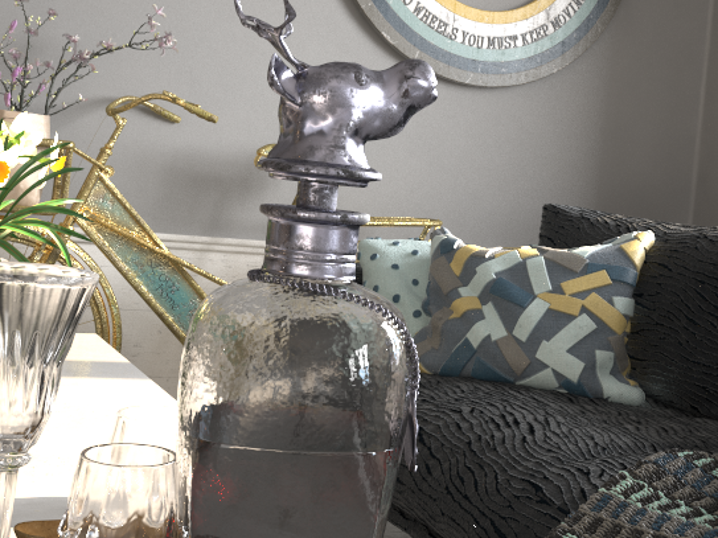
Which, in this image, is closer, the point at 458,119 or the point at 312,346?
the point at 312,346

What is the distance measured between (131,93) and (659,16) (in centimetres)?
181

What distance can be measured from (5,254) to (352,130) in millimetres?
2595

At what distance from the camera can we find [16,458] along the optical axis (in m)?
0.74

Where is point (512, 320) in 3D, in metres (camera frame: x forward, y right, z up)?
(2.42, 0.32, -0.11)

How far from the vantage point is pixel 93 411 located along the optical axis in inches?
55.7

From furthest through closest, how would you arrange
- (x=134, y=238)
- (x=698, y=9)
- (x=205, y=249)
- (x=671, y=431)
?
(x=698, y=9) → (x=205, y=249) → (x=134, y=238) → (x=671, y=431)

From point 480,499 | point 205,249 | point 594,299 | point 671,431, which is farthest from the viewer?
point 205,249

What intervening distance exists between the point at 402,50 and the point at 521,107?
47 cm

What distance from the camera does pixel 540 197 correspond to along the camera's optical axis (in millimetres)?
3781

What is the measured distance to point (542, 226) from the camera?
2.90 metres

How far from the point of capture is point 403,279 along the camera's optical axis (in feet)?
8.95

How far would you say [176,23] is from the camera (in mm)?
3262

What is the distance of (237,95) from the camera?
11.0 feet

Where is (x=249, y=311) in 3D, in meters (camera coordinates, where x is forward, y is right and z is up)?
(0.71, -0.06, -0.02)

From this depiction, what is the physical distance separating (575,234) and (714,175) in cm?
138

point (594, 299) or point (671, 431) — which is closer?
point (671, 431)

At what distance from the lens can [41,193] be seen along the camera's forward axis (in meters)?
2.98

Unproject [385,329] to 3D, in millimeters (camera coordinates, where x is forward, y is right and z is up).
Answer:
(726, 17, -37)

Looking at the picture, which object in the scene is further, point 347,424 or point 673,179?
point 673,179

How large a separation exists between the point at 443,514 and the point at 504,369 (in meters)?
0.52

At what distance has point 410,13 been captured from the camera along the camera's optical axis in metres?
3.49

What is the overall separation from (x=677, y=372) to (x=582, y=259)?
31 centimetres
